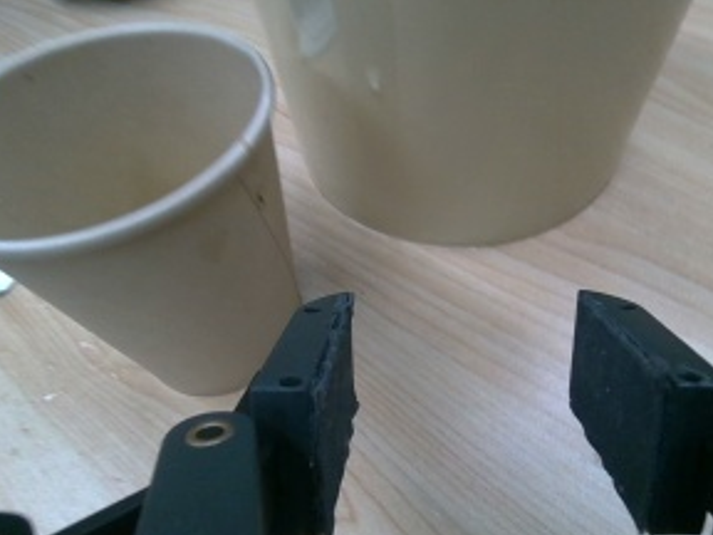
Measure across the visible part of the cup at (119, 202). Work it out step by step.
Real size ≈ 7.2 cm
Edges: (57, 305), (223, 35)
Size in pixels = √((223 - 57)² + (305 - 35)²) = 317 px
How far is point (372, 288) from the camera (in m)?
0.186
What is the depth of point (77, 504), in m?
0.149
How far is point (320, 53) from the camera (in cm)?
14.6
